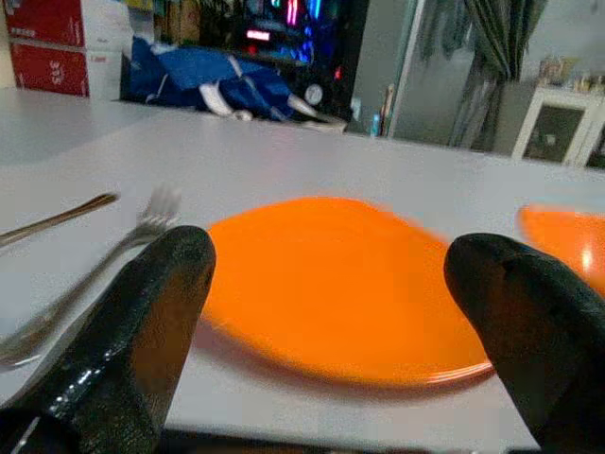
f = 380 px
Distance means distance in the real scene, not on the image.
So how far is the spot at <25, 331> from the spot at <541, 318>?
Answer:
227 mm
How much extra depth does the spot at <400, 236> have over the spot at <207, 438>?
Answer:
180 mm
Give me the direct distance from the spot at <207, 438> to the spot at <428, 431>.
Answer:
98 mm
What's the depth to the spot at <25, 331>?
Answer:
196 mm
